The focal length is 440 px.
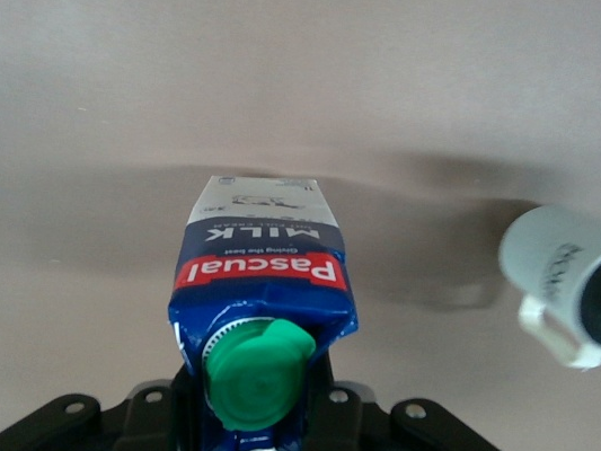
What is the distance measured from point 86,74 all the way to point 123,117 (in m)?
0.040

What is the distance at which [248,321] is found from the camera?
0.134 m

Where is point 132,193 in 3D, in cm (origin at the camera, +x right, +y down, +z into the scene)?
(-13.8, -2.6, 35.3)

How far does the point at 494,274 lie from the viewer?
40.7 cm

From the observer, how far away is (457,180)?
37.5cm

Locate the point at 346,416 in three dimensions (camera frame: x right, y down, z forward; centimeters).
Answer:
(1.2, 4.8, 11.1)

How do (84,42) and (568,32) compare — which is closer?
(84,42)

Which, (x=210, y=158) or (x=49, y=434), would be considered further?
(x=210, y=158)

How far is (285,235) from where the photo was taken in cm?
18.6

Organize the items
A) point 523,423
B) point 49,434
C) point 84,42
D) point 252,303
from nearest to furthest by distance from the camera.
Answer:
point 49,434 < point 252,303 < point 84,42 < point 523,423

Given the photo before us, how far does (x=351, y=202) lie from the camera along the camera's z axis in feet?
1.222

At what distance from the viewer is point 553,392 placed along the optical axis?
457 millimetres

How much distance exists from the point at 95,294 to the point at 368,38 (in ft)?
1.025

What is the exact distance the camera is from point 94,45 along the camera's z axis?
31.6cm

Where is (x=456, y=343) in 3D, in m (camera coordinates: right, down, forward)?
(0.150, 0.114, 0.427)

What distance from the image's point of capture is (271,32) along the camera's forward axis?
32.4cm

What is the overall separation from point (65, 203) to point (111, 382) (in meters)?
0.176

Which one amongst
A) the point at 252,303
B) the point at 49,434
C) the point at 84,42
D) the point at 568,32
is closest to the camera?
the point at 49,434

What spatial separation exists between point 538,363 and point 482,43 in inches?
12.33

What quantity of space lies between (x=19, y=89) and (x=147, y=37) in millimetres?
105

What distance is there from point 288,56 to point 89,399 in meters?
0.283

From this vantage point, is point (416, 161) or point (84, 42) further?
point (416, 161)

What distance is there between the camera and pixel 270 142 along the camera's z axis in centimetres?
35.1
